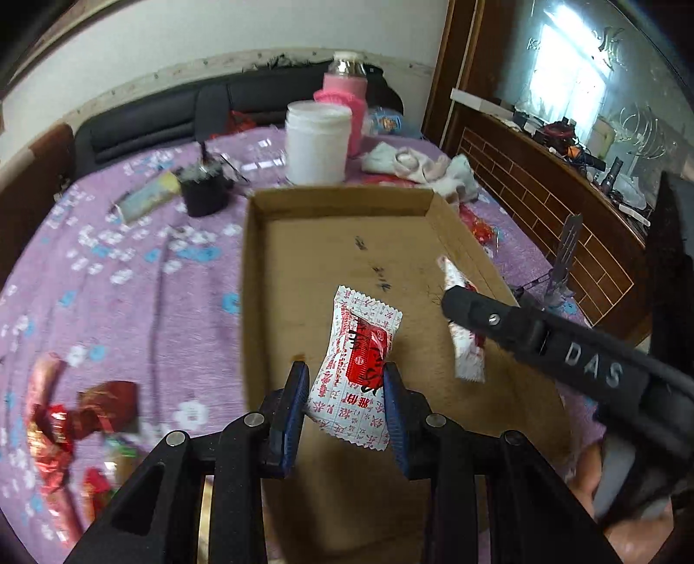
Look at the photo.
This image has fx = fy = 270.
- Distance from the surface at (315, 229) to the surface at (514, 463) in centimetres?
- About 25.1 cm apart.
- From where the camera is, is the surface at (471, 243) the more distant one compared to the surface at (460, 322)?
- Yes.
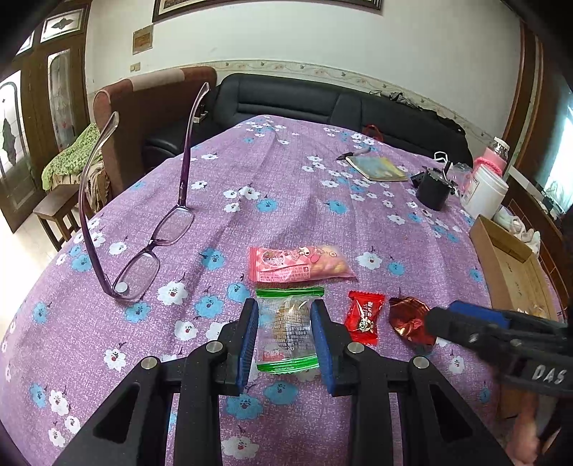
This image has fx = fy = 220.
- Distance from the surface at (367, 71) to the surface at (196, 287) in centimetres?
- About 167.2 cm apart.
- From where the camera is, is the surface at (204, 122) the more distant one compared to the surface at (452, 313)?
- Yes.
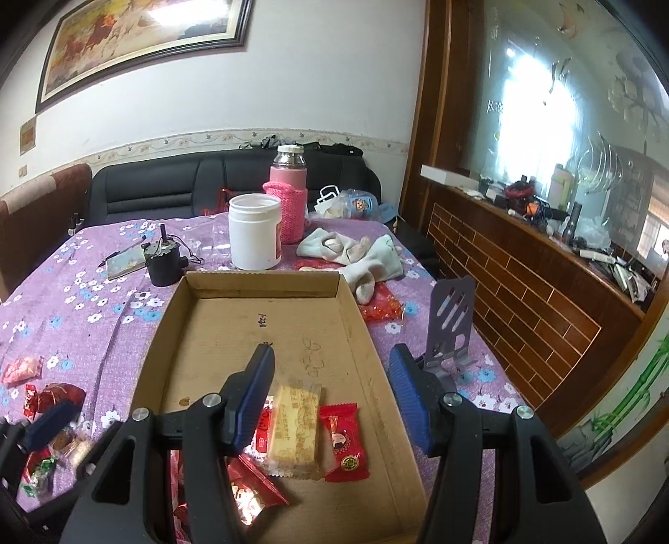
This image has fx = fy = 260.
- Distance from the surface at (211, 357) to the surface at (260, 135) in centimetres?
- About 152.0 cm apart.
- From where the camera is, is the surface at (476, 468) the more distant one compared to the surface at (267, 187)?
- No.
